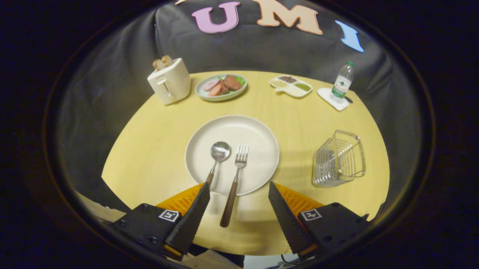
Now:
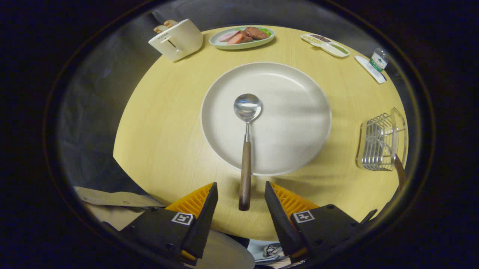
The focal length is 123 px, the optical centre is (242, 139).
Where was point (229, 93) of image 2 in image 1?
[208, 140]
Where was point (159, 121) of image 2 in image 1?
[150, 156]
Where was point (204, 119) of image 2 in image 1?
[188, 159]
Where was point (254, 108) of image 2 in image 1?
[225, 152]
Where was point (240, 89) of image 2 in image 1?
[216, 137]
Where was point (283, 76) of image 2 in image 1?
[248, 126]
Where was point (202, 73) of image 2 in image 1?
[187, 121]
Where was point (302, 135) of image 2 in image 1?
[261, 169]
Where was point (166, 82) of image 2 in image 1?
[157, 123]
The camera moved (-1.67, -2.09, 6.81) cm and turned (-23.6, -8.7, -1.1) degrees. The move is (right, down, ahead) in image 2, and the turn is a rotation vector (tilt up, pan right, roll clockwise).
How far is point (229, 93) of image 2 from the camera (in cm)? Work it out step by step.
Match in image 1: (208, 140)
Lens distortion: too large to triangulate
Depth ≈ 21.0 cm
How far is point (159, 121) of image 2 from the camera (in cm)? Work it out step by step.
Match in image 1: (150, 156)
Lens distortion: too large to triangulate
Depth ≈ 25.0 cm
